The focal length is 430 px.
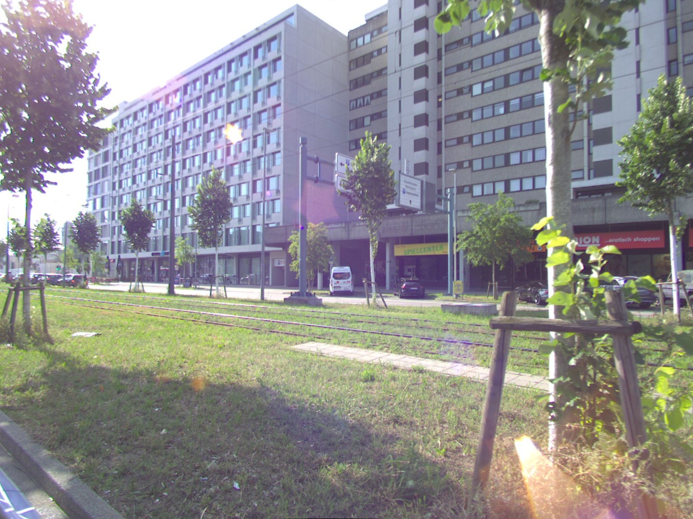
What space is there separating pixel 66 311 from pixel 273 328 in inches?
347

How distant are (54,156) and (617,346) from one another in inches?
469

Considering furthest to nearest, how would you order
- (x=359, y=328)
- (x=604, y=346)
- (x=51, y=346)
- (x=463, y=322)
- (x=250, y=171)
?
(x=250, y=171) → (x=463, y=322) → (x=359, y=328) → (x=604, y=346) → (x=51, y=346)

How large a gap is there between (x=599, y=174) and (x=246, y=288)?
3846cm

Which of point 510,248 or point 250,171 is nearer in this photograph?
point 510,248

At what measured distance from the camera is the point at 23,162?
847 centimetres

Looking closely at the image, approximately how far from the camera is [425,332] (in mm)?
10162

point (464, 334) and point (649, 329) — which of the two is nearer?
point (464, 334)

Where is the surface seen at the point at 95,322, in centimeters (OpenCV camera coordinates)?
(-691, 168, 1168)

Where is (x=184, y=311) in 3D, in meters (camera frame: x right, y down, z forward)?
(-5.98, 1.86, 15.75)

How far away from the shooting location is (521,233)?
89.8ft

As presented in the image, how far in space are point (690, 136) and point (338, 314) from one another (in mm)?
11194

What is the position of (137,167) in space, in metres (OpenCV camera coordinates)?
(-37.75, -16.21, 76.84)

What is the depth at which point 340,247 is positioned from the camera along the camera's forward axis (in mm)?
46989

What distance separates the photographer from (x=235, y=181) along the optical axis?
56.9 meters

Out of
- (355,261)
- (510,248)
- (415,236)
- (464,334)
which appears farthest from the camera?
(355,261)

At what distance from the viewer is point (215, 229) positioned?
2375cm

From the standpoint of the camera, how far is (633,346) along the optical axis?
8363mm

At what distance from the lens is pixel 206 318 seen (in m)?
12.9

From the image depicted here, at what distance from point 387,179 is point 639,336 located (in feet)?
35.3

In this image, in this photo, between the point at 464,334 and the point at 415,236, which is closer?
the point at 464,334

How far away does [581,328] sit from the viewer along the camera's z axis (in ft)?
35.4

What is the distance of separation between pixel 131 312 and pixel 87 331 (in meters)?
5.51
